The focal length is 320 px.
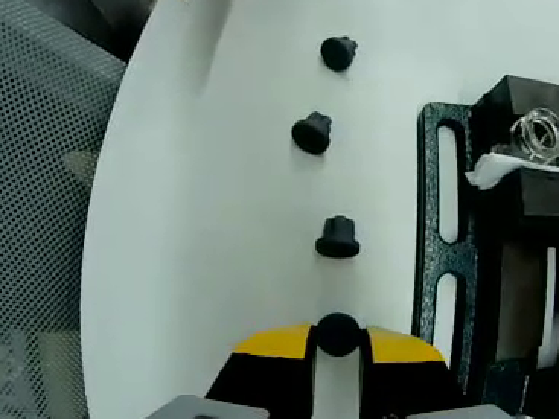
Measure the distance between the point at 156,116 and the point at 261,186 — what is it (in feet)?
0.26

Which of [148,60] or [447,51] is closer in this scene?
[447,51]

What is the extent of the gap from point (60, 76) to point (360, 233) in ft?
0.68

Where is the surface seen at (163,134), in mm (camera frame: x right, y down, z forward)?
(-67, -40, 172)

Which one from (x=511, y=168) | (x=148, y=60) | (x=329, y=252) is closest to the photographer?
(x=511, y=168)

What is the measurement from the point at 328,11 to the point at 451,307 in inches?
7.00

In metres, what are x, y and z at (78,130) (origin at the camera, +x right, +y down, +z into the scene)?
(-0.141, -0.048, 0.187)

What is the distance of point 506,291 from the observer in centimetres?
10.4

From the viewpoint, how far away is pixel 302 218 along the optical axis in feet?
0.49

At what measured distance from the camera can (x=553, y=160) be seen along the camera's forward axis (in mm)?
86

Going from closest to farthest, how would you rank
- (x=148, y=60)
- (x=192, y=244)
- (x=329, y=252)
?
(x=329, y=252) → (x=192, y=244) → (x=148, y=60)

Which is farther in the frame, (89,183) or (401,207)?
(89,183)

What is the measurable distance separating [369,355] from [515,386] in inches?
3.18

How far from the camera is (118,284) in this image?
0.534 feet

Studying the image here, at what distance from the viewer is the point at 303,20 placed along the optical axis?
0.554 feet

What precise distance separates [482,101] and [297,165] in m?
0.10

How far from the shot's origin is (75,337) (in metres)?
0.18

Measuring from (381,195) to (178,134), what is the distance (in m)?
0.11

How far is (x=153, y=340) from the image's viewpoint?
15.4 cm

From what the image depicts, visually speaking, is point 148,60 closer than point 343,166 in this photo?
No

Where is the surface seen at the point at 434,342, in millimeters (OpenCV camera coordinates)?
(68, 63, 127)

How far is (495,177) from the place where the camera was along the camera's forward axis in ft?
0.33

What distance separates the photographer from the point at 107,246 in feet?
0.55
